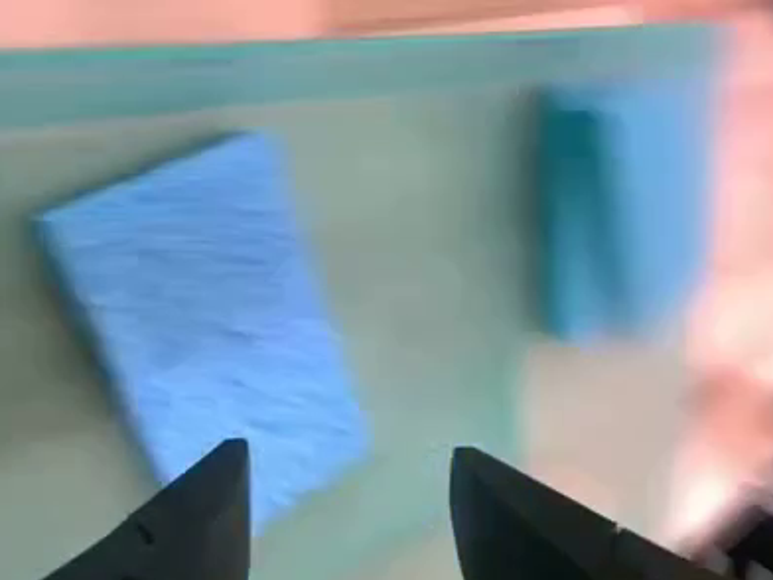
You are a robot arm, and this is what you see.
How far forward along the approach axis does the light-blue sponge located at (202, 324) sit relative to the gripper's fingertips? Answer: The light-blue sponge located at (202, 324) lies ahead of the gripper tips, along the gripper axis, by 5.7 cm.
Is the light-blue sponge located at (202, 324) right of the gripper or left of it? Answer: The light-blue sponge located at (202, 324) lies to the gripper's left.
